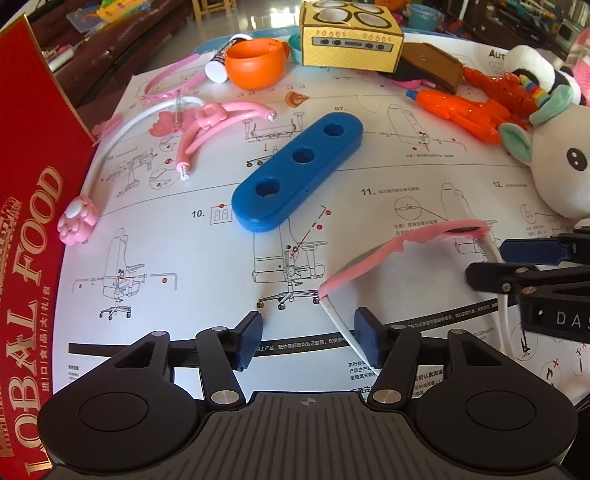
From the lens, pixel (438, 71) is about 26 cm away.
In this image, the depth of pixel (457, 298) is roughly 17 cm.
Comparing pixel (125, 238) with pixel (465, 308), the nearer to the camera is pixel (465, 308).
Looking through the camera, pixel (541, 225) is about 19 cm away.
Along the camera's viewing axis, pixel (448, 408) is 5 cm out.
Measured point to point, pixel (541, 225) and pixel (457, 298) are 13 cm apart.
Pixel (186, 186) sits 22 cm from the camera.
